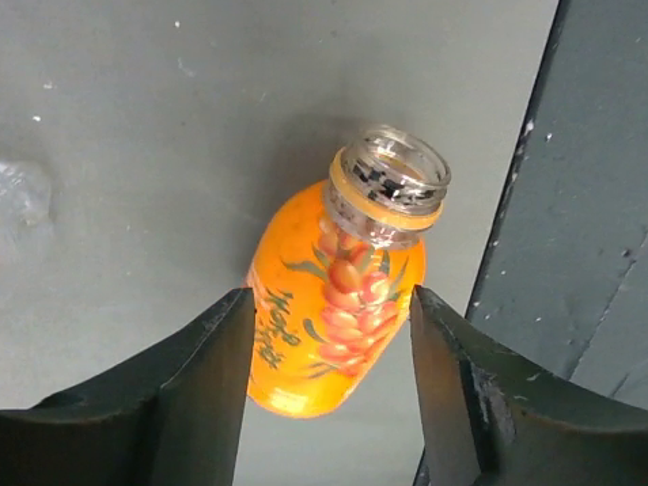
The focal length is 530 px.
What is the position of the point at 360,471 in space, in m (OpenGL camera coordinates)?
(0.025, -0.153, -0.357)

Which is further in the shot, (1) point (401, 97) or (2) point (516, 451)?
(1) point (401, 97)

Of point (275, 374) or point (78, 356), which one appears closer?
point (275, 374)

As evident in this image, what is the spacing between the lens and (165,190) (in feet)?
0.75

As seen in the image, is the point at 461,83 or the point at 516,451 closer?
the point at 516,451

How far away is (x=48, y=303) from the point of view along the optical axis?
10.77 inches

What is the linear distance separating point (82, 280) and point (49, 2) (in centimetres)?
13.3

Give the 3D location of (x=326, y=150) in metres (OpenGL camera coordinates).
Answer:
(0.001, 0.037, -0.213)

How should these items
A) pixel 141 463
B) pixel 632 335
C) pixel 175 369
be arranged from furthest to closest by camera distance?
pixel 632 335
pixel 175 369
pixel 141 463

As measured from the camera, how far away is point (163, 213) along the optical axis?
236 mm

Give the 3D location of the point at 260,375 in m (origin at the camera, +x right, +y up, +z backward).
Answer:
(-0.023, -0.048, -0.195)

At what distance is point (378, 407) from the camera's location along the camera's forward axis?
314 millimetres

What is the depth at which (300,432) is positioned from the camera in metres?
0.33

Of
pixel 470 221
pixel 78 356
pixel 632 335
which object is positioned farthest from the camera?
pixel 78 356

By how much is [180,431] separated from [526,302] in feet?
0.68

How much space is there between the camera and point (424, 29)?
0.18 m

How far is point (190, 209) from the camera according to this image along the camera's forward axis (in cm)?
23.4

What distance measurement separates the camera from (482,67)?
0.19 meters

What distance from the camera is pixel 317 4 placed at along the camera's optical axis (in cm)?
17.9

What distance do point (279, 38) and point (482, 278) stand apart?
5.56 inches

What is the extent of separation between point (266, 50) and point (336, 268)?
0.08 metres

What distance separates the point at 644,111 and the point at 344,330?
0.448 ft

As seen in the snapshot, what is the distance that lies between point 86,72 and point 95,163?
40 mm
